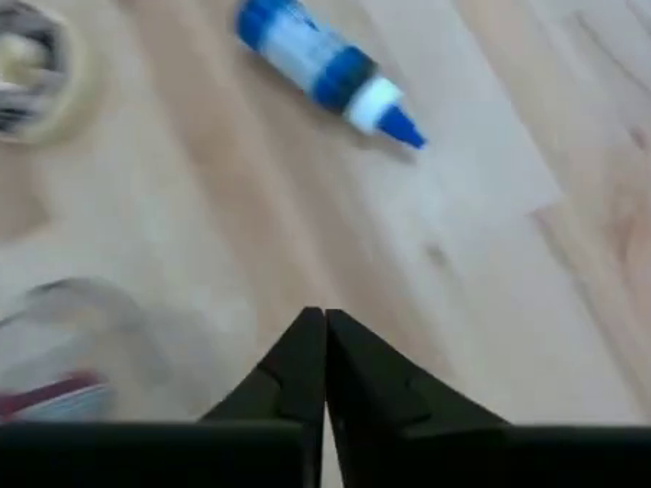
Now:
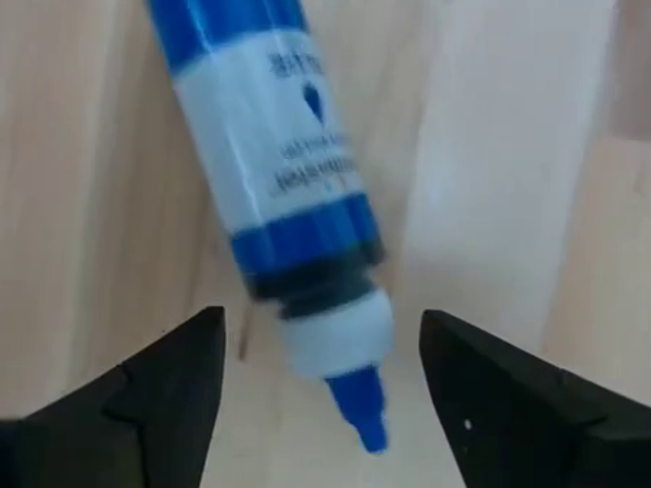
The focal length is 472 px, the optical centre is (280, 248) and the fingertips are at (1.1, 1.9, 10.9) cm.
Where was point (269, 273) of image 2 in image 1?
[332, 87]
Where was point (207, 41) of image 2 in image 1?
[262, 24]
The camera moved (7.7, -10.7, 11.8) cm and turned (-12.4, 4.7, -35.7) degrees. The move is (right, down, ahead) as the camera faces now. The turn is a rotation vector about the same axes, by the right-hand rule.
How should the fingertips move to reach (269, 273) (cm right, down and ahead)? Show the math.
Same point in image 1: (332, 87)
Lens distortion: small
Corrected for the turn = (332, 87) rotated by (12.4, -4.7, 35.7) degrees = (421, 29)
Disparity in y = 29 - 273 = -244 px
Pixels from centre = 29 - 248 = -219 px
Depth = (focal length * move down - pixels from centre * move ahead) / disparity = (472 * (-10.7) - (-219) * 11.8) / (-244) = (-5050.4 - (-2584.2)) / (-244) = -2466.2 / (-244) = 10.1 cm
Right of the camera = (x - centre x) * depth / focal length = (269 - 280) * 10.1 / 472 = -0.2 cm
Down from the camera = (y - centre y) * depth / focal length = (273 - 248) * 10.1 / 472 = 0.5 cm
Offset = (right, down, depth) - fingertips = (-0.2, 0.5, 10.1) - (1.1, 1.9, 10.9) = (-1.3, -1.4, -0.8) cm
If I closed now, would that point be between the fingertips? maybe
